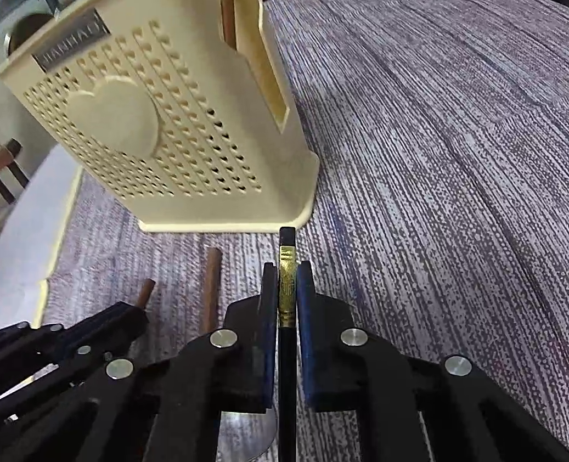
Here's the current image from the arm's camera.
Q1. Estimate the depth separation of the spot at pixel x=5, y=246 relative to the spot at pixel x=105, y=76. Round it.
A1. 20cm

Q2. Can you tell how far the spot at pixel x=64, y=183 is from the camera? Round it.
A2. 33cm

Q3. Which is closer to where the photo was taken from, the spot at pixel x=468, y=232 or the spot at pixel x=444, y=434?
A3. the spot at pixel x=444, y=434

